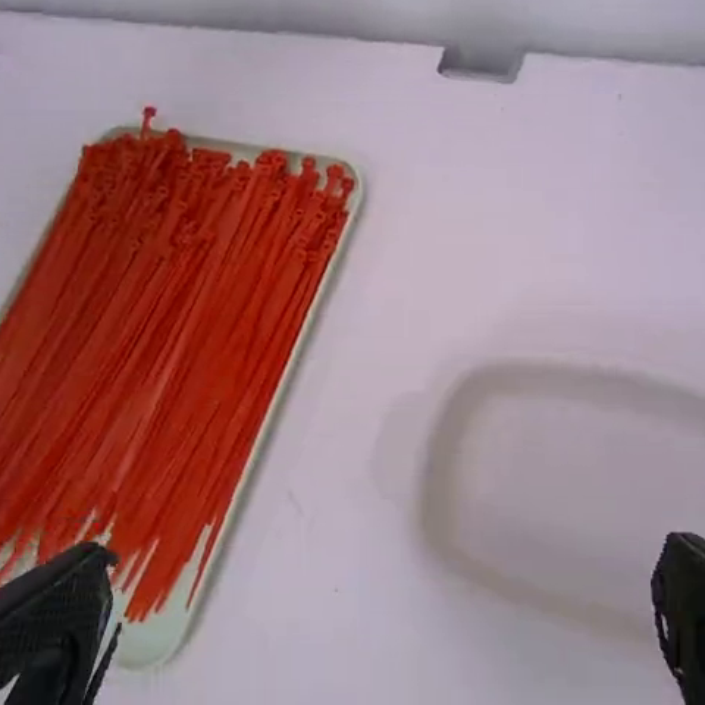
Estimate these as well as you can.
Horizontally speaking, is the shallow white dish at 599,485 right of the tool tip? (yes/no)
yes
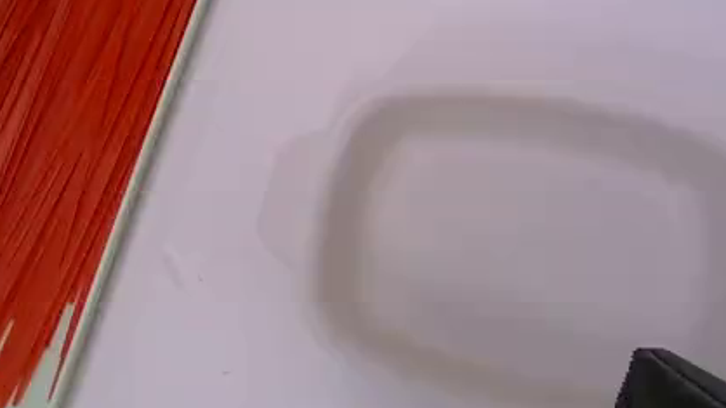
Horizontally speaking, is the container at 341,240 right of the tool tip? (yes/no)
yes
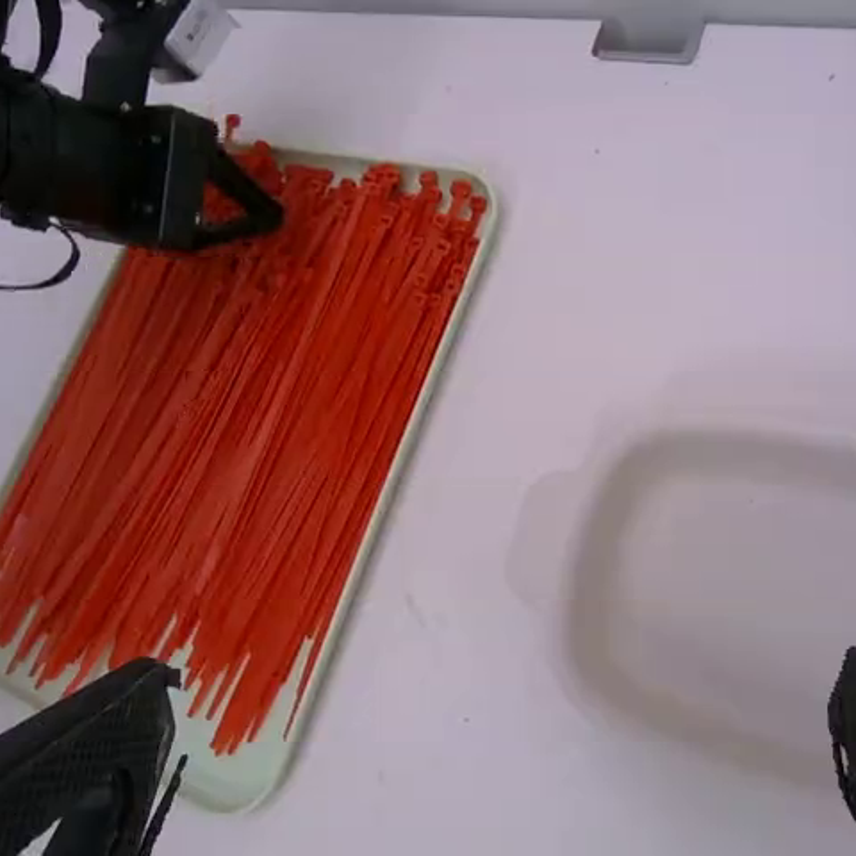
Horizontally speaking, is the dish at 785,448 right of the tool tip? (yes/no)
yes
